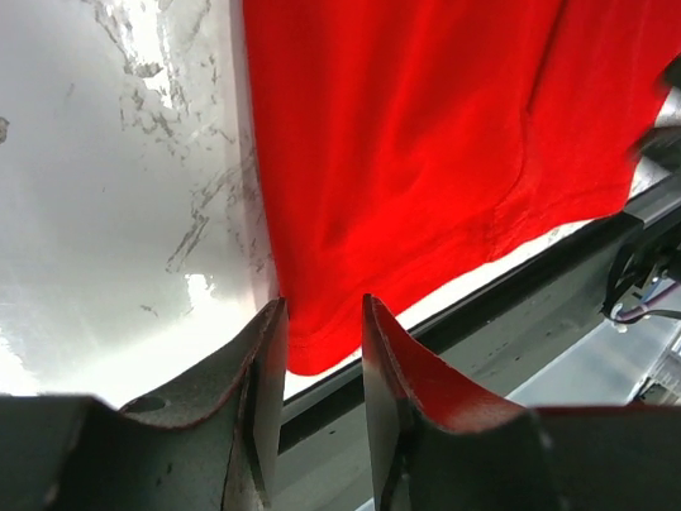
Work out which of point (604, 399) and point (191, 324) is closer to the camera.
point (191, 324)
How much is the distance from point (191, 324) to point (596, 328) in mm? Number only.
416
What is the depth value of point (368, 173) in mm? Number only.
156
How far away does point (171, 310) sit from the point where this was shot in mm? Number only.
144
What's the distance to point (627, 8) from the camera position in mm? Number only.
197
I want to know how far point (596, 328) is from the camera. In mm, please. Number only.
457
